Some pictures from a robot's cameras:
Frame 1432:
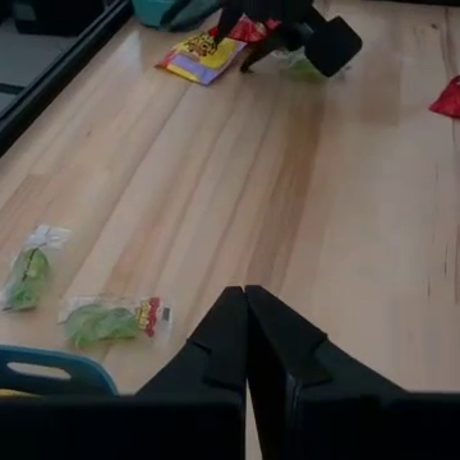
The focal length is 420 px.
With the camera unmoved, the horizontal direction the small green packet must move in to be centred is right.
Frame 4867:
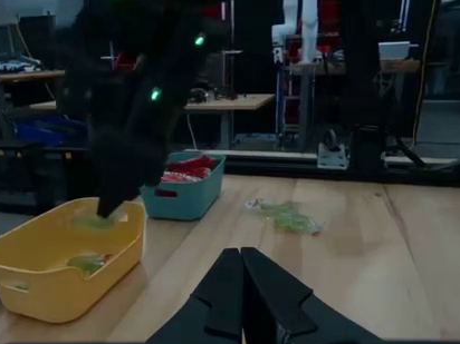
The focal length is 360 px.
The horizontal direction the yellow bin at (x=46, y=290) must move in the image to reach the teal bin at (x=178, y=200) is right.
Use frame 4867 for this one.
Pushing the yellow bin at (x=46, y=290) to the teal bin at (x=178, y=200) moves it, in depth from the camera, farther
